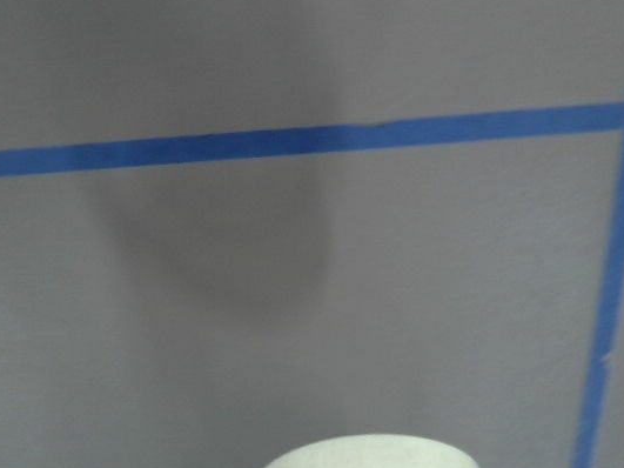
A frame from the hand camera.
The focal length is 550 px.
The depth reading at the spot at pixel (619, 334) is 226 millimeters.
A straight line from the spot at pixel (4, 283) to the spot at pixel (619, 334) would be 256 millimeters long.
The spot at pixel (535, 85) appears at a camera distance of 189 millimeters.
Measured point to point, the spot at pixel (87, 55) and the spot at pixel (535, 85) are 156 millimeters apart.
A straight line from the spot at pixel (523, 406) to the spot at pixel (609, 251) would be 79 millimeters long.
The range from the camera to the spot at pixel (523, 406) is 241 millimeters.
